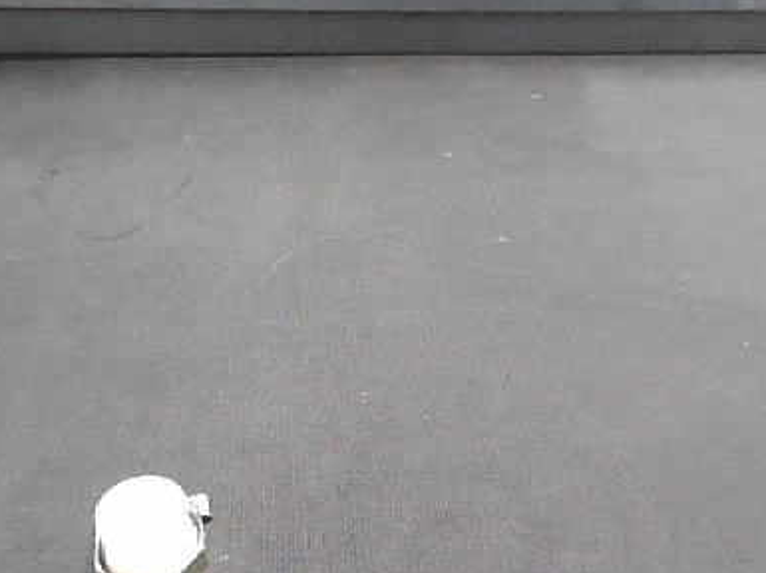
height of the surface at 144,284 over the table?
0 mm

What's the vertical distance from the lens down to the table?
368 mm

